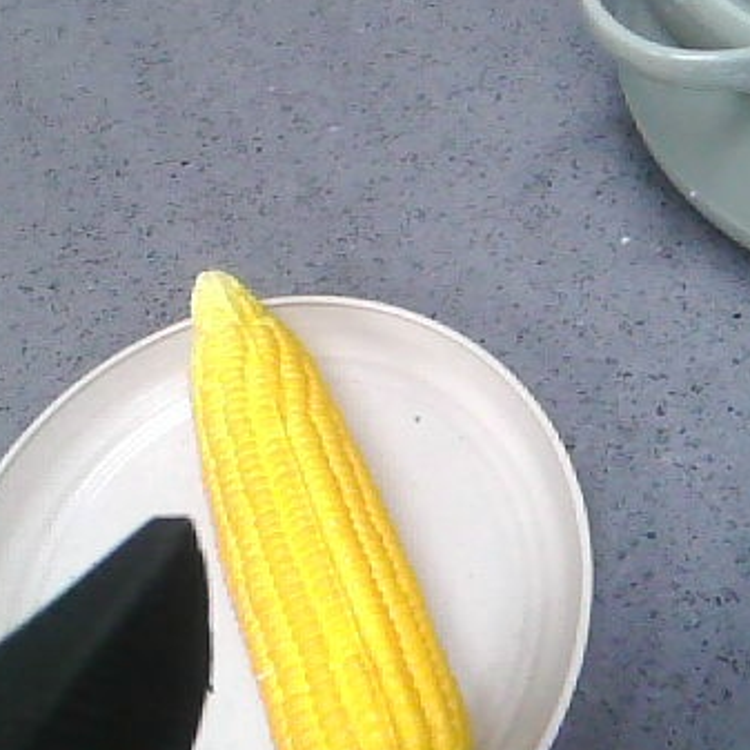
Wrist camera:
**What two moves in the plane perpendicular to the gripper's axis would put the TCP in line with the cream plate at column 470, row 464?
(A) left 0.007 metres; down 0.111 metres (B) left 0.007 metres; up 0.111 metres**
A

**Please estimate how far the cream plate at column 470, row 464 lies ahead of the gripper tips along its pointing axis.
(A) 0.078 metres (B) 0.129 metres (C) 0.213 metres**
C

